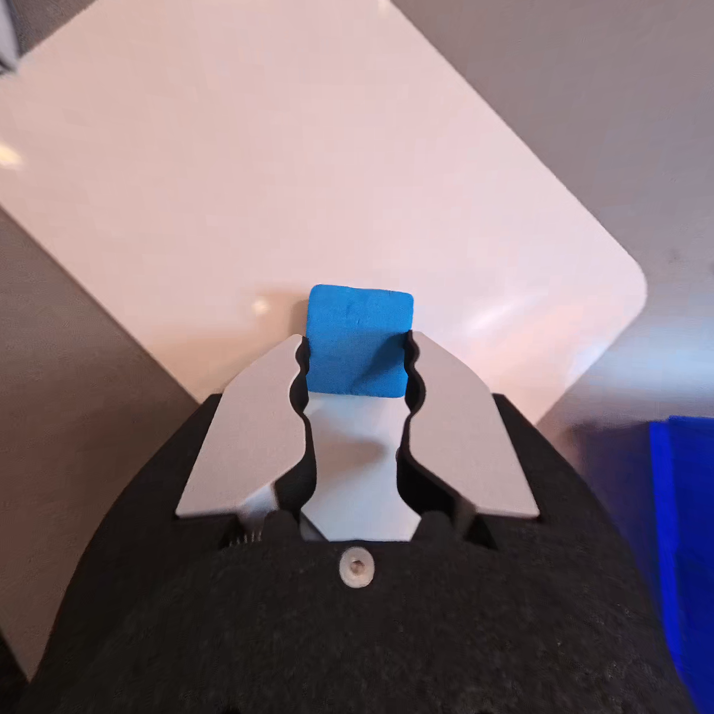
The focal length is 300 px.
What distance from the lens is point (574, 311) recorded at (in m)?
0.169

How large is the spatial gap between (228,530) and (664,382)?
23.2 centimetres

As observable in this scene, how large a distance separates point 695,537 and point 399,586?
0.174m

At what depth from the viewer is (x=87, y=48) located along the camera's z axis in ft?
0.515

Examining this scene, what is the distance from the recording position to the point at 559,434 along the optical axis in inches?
6.51

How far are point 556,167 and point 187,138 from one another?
205mm

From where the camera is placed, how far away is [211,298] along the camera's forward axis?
0.155 m

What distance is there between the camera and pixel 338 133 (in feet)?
0.541

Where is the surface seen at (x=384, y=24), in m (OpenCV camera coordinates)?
(0.016, -0.189, 0.170)

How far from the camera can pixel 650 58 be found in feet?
0.597

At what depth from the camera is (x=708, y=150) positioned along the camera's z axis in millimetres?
182

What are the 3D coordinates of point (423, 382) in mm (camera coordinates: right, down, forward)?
(21, 8, 97)

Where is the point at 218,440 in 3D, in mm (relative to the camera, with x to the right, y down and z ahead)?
(-36, 21, 77)

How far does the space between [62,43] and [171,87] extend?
0.059 meters

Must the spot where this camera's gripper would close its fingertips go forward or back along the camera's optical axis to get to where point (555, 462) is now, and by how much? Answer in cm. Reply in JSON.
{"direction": "back", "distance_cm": 7.3}

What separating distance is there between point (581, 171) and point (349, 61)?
0.482ft

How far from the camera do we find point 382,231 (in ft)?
0.538

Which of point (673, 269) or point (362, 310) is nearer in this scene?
point (362, 310)

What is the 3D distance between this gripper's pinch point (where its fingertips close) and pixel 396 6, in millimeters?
196

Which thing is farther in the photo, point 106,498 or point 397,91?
point 397,91

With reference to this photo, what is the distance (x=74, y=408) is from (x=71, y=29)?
198 millimetres

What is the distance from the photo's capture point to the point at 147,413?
0.150 metres

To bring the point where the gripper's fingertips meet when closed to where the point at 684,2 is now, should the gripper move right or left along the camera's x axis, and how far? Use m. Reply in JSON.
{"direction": "right", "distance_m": 0.203}

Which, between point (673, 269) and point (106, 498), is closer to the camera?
point (106, 498)

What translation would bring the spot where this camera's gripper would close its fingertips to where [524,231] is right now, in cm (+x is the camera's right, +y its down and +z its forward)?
(9.6, -6.3, 2.6)

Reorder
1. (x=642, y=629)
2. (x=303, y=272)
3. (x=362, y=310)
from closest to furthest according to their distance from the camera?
(x=642, y=629), (x=362, y=310), (x=303, y=272)

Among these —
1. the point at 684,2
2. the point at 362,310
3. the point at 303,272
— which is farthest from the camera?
the point at 684,2
